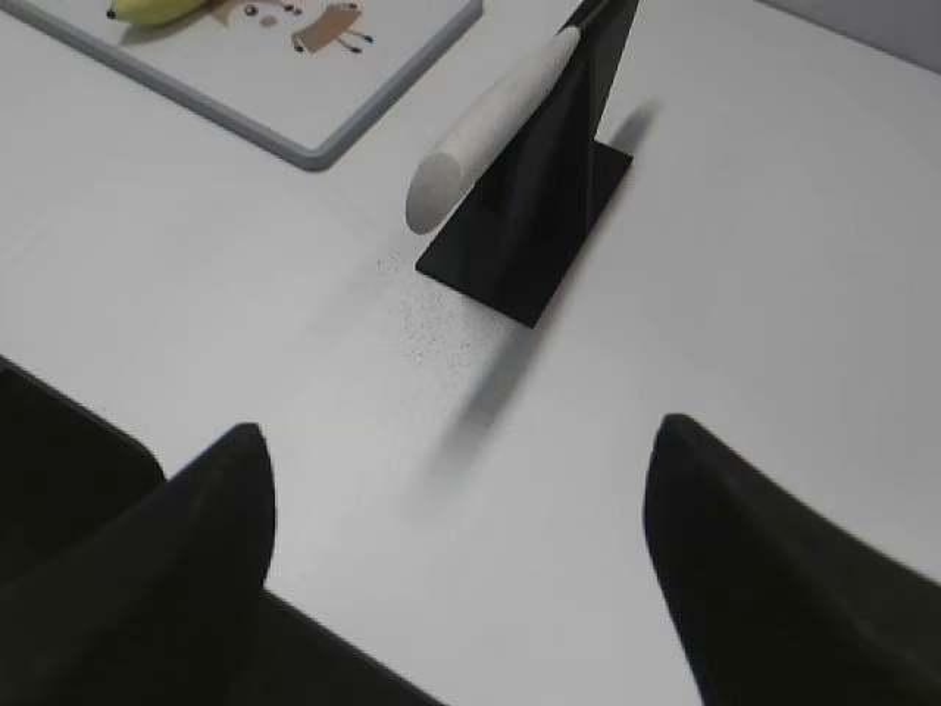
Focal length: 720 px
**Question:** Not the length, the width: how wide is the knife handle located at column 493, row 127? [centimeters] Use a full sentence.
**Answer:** Side to side, the width of the knife handle located at column 493, row 127 is about 2 centimeters.

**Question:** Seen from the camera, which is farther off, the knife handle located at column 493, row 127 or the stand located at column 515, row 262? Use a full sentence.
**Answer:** Of the two, the knife handle located at column 493, row 127 and the stand located at column 515, row 262, the farther is the stand.

